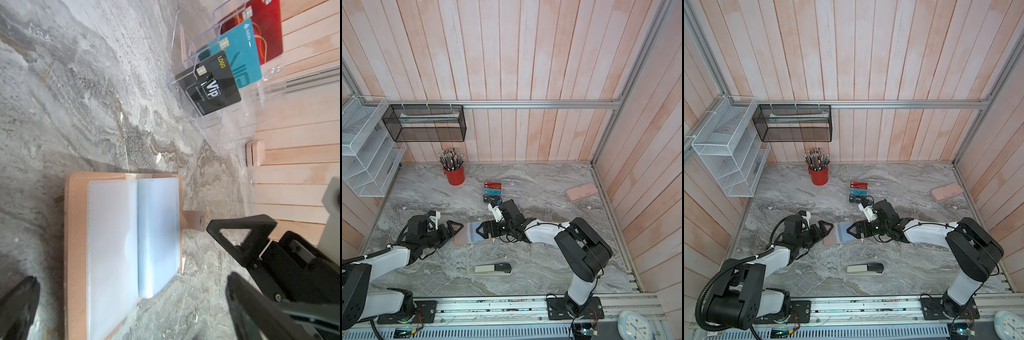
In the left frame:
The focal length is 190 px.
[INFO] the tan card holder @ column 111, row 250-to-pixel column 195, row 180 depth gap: 15.8 centimeters
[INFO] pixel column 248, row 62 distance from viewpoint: 24.5 centimeters
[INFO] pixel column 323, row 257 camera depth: 20.4 centimeters
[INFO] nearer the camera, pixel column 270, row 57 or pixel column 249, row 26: Pixel column 249, row 26
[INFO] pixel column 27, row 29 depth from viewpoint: 9.0 centimeters
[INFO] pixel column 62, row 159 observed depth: 10.5 centimeters
